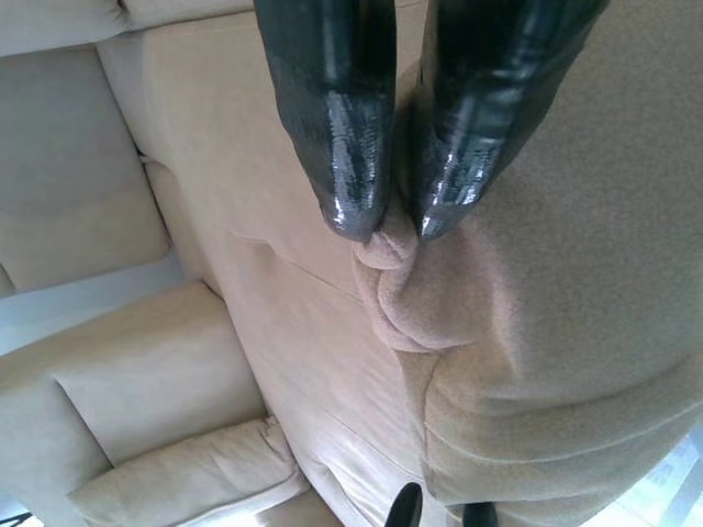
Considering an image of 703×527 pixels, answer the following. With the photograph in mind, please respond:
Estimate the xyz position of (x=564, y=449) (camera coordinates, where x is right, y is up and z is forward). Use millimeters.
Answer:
(68, -58, 140)

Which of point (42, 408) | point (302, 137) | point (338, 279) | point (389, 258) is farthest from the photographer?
point (42, 408)

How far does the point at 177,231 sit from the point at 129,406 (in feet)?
1.396

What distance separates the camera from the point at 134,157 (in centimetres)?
105.6

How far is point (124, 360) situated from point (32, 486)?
37.3 cm

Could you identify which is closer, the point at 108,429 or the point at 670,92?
the point at 670,92

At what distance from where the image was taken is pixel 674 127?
0.099 metres

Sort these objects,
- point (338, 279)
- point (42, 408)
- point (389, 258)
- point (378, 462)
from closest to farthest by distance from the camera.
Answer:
1. point (389, 258)
2. point (338, 279)
3. point (378, 462)
4. point (42, 408)

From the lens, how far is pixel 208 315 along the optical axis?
0.970m

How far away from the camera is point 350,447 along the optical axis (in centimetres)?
75.4

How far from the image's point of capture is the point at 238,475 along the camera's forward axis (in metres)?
1.021

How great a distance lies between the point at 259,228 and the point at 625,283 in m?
0.537

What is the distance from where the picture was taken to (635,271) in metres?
0.113

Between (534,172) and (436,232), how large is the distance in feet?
0.121

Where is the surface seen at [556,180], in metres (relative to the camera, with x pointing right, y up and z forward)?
(0.048, 0.021, 0.102)

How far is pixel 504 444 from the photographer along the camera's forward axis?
0.143 meters

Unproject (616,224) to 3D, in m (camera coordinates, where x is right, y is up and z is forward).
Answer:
(0.065, 0.011, 0.107)

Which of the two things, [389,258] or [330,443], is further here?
[330,443]

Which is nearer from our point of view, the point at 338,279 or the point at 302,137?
the point at 302,137

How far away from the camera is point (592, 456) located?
0.147 meters

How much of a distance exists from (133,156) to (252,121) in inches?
28.05

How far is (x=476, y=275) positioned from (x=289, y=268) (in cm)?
49.5

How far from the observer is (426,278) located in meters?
0.116
